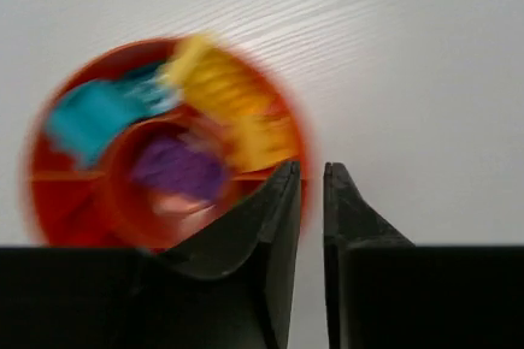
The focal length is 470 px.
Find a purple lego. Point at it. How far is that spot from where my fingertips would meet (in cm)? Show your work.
Where the fingertips would meet: pixel (312, 171), depth ~ 14.9 cm
Purple lego: pixel (171, 167), depth ~ 26.1 cm
Forward = object depth - fingertip depth = 26.1 - 14.9 = 11.2 cm
Right of the fingertips ~ -8.2 cm
Down from the fingertips ~ 1.1 cm
Distance = sqrt(forward**2 + right**2 + down**2) = sqrt(11.2**2 + (-8.2)**2 + 1.1**2) = 13.9 cm
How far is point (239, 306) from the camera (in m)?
0.063
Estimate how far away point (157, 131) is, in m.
0.252
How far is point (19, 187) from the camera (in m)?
0.320
